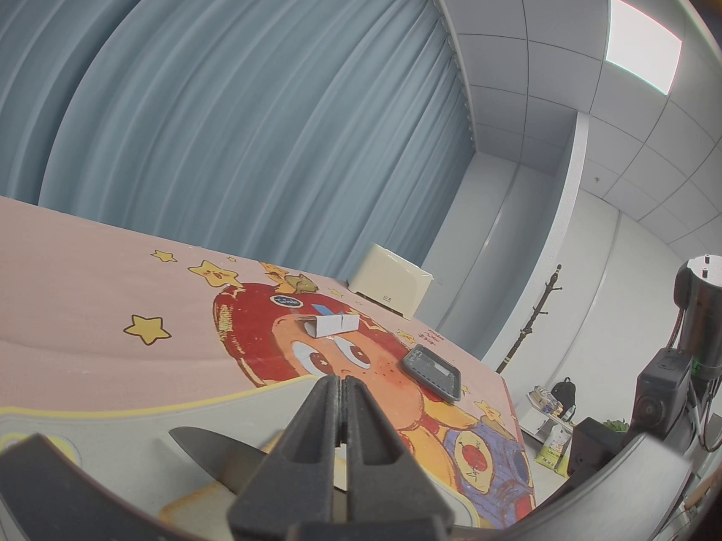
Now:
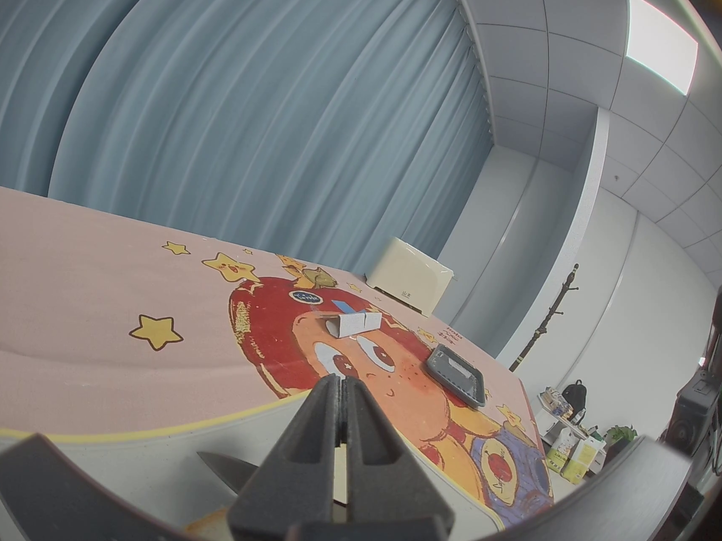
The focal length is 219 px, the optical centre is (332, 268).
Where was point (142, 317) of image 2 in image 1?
[135, 317]
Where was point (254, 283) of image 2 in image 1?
[237, 288]
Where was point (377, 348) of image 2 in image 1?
[354, 347]
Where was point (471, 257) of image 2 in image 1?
[455, 262]
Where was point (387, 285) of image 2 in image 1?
[368, 290]
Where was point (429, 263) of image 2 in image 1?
[410, 268]
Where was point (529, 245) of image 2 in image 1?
[511, 248]
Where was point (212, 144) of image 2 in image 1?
[198, 155]
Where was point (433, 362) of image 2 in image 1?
[410, 361]
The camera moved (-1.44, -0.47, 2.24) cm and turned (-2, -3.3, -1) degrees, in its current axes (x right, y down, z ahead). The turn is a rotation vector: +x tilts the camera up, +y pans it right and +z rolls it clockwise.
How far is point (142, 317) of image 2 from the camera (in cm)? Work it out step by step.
Match in image 1: (135, 317)
Lens distortion: too large to triangulate
Estimated depth ~ 13.3 cm
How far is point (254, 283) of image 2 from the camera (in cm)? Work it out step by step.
Match in image 1: (237, 288)
Lens distortion: small
With the camera's turn undone = (237, 288) rotated by (2, 3.3, 1) degrees = (252, 278)
Shift in y = 278 - 283 = -5 px, too small to triangulate
Estimated depth ~ 28.9 cm
